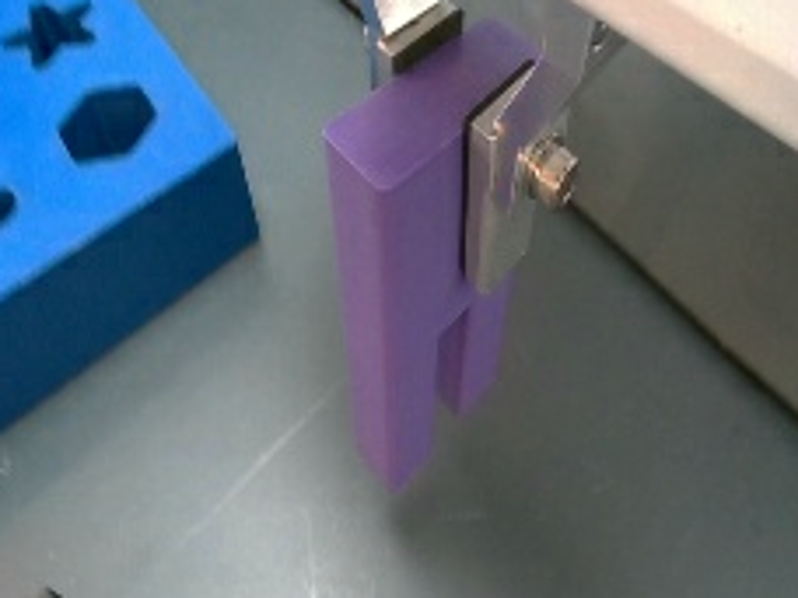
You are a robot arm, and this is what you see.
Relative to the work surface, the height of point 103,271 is 34 millimeters.
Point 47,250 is 50 millimeters above the work surface.
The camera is 221 millimeters above the work surface.
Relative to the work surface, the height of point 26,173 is 50 millimeters.
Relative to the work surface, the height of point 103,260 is 38 millimeters.
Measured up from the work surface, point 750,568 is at 0 millimeters.
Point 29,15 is 49 millimeters above the work surface.
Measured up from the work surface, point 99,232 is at 49 millimeters.
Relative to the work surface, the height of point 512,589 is 0 millimeters.
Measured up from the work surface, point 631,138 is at 36 millimeters.
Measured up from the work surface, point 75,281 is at 38 millimeters.
